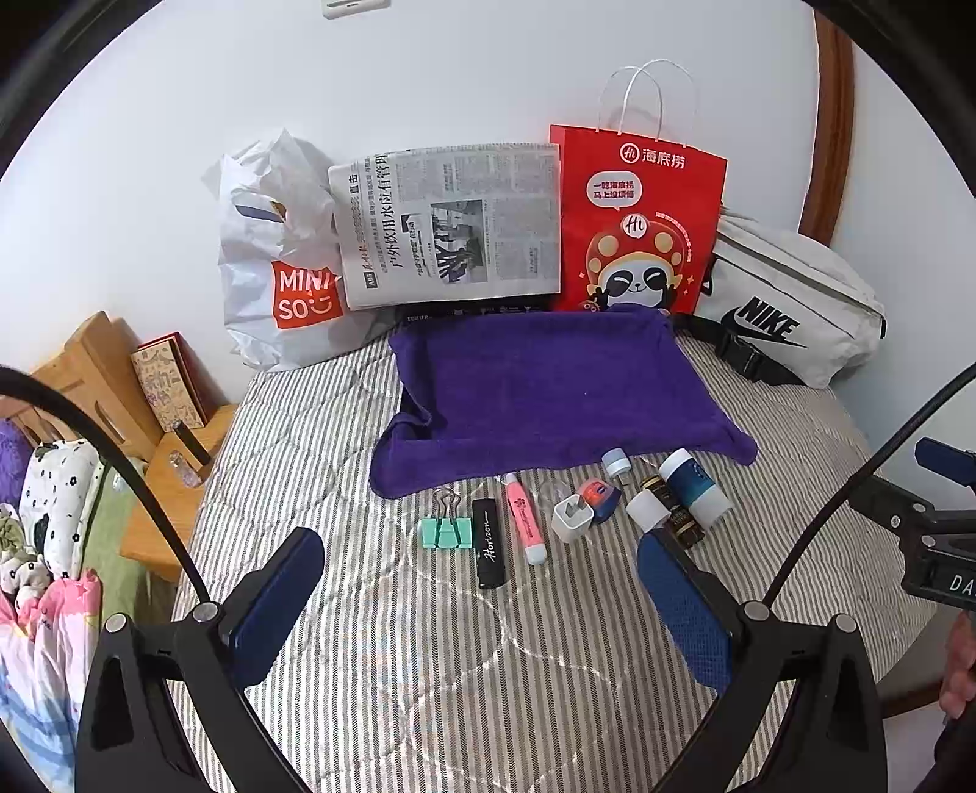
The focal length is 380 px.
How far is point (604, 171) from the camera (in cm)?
35.1
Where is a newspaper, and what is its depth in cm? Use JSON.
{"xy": [459, 221], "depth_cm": 39.8}
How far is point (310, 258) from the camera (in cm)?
33.7
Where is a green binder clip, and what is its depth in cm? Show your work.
Location: (445, 529)
Edge pixels: (423, 518), (470, 518)
Size in pixels = 470 - 423 = 47 px
Real size ≈ 4.0 cm
Distance from the camera = focal length * real size / size in pixels = 380 * 4.0 / 47 = 32.3 cm
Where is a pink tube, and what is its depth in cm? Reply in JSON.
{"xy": [520, 505], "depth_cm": 31.3}
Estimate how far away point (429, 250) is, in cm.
40.7
